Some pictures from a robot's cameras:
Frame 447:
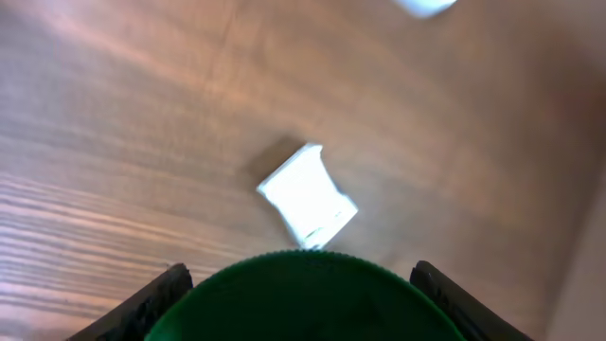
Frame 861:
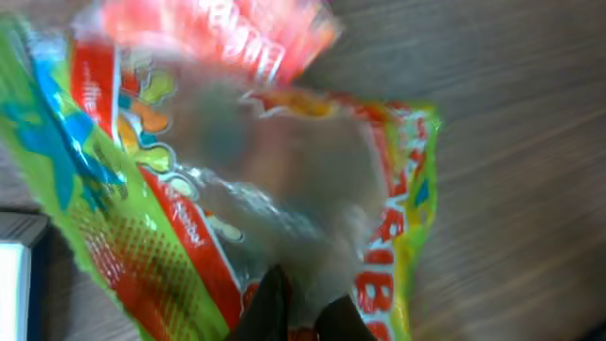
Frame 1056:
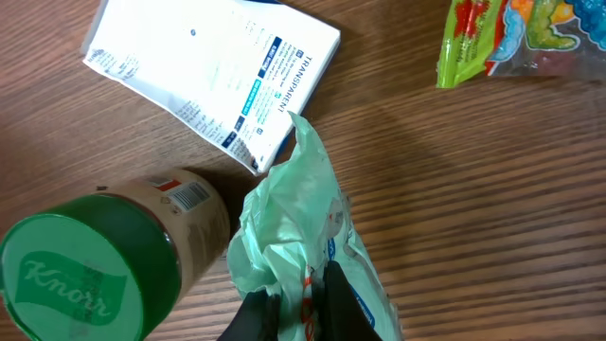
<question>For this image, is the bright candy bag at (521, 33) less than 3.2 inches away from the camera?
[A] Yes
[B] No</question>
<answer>[B]</answer>
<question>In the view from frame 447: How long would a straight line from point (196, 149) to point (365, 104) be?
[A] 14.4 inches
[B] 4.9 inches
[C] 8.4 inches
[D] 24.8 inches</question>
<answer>[C]</answer>
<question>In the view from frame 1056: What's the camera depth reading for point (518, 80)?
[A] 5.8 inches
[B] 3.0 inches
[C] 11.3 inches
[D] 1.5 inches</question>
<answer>[A]</answer>
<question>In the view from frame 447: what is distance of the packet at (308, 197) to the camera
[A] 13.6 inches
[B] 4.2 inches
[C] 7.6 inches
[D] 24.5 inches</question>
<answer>[A]</answer>
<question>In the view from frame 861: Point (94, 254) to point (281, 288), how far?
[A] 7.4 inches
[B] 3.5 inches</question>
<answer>[B]</answer>
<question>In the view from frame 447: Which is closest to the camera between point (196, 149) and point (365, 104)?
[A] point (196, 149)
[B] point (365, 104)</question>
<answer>[A]</answer>
